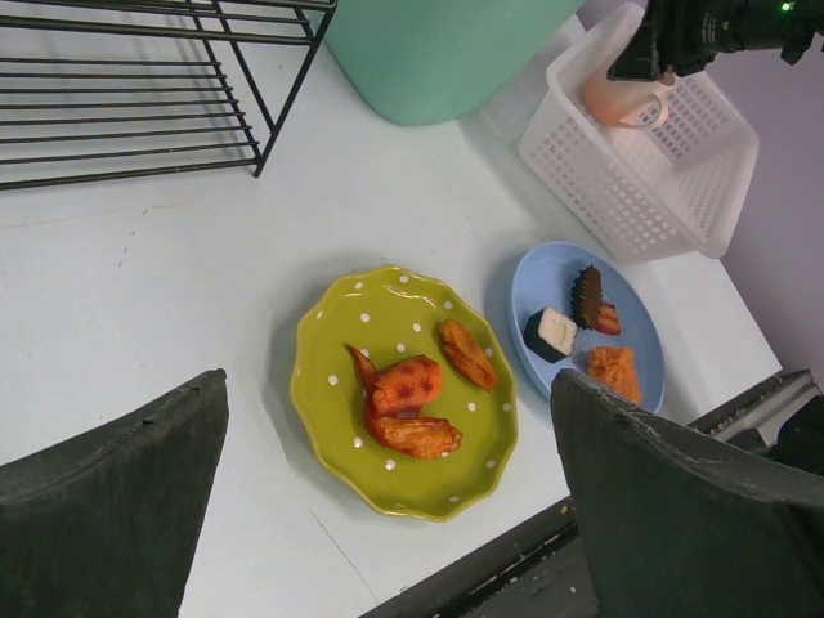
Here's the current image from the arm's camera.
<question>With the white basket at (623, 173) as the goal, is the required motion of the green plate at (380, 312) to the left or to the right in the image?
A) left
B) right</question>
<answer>B</answer>
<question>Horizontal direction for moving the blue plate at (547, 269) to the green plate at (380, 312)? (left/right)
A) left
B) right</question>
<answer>A</answer>
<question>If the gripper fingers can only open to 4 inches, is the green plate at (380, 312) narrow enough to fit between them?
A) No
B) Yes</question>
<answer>A</answer>
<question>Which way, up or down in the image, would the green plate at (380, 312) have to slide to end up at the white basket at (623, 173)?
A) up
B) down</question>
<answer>A</answer>
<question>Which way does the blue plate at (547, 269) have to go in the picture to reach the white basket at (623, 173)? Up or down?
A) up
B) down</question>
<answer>A</answer>
